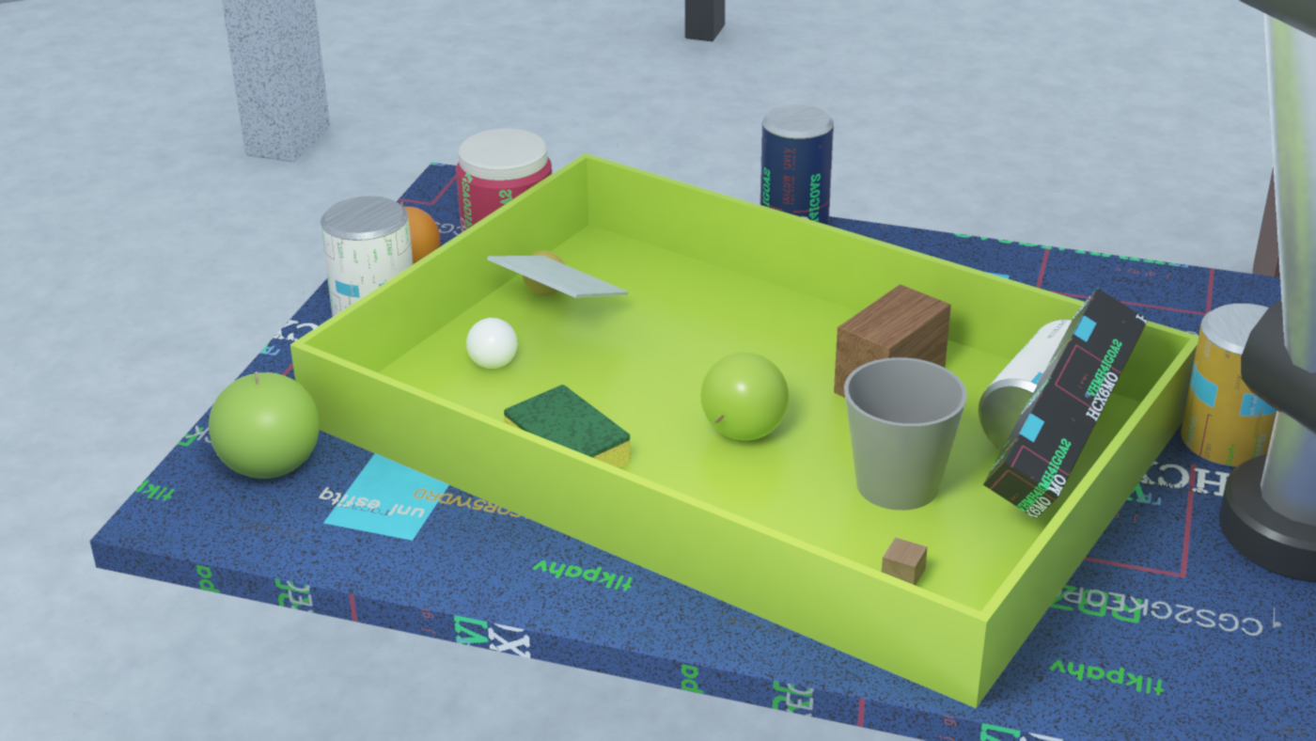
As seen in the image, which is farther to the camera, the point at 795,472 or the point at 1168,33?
the point at 1168,33

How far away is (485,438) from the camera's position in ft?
4.34

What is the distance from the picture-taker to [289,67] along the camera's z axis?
11.931 feet

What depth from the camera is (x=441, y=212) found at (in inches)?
68.68

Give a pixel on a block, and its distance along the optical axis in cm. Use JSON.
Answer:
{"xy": [893, 332], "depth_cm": 142.4}

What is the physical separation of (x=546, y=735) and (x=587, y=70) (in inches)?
83.64

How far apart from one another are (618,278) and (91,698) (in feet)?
3.89

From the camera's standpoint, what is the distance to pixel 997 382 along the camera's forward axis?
1.36m

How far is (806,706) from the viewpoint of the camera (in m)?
1.20

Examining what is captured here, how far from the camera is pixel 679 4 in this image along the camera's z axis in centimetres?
443.2

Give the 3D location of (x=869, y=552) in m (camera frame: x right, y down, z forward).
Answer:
(0.155, 0.133, 1.298)

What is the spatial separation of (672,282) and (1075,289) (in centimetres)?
36.6

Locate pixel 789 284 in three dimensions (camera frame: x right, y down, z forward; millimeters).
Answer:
(119, -78, 1607)

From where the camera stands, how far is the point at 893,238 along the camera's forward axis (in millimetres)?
1692

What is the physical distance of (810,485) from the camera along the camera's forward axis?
4.479ft

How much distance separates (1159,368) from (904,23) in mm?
3010

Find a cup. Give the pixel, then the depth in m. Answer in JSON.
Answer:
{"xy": [901, 449], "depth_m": 1.296}

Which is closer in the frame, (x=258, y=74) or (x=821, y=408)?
(x=821, y=408)
